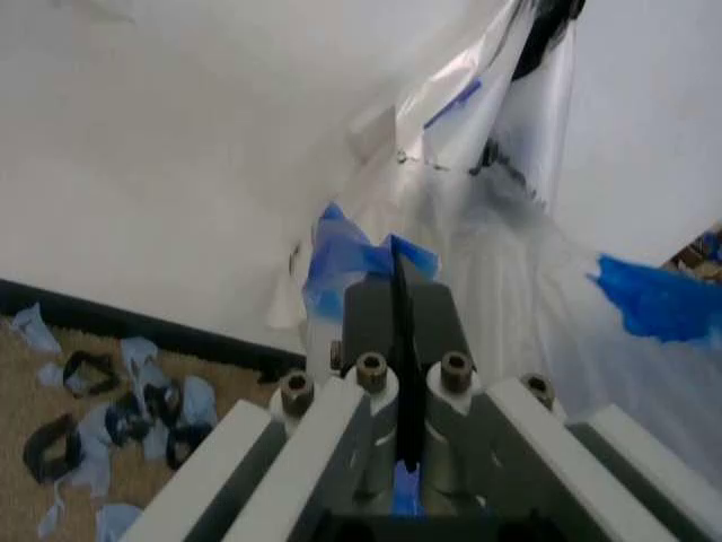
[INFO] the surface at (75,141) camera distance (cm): 36.7
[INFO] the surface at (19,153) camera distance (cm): 36.6
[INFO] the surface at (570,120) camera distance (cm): 43.3
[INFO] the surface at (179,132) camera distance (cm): 37.7
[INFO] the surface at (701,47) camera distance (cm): 40.0
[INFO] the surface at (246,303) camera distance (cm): 55.2
